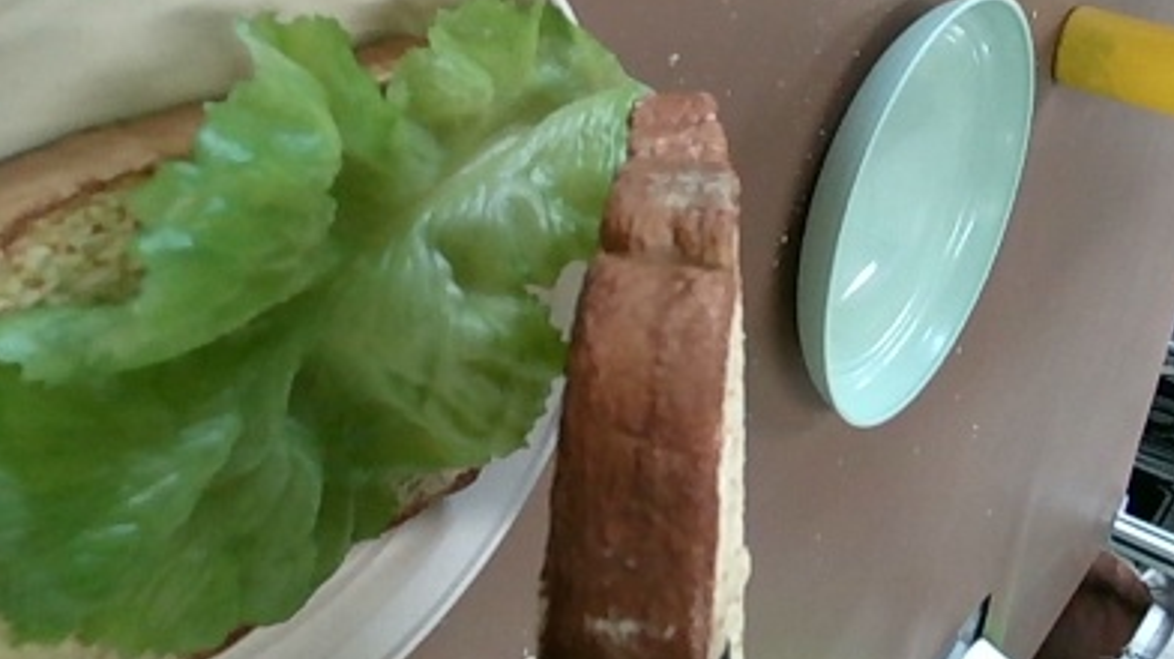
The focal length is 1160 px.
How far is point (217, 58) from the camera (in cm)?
21.9
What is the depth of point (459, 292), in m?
0.24
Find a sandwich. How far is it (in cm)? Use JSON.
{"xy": [88, 411], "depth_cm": 18.4}
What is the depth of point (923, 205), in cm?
55.1
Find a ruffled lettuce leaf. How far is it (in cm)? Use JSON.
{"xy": [139, 471], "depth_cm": 19.1}
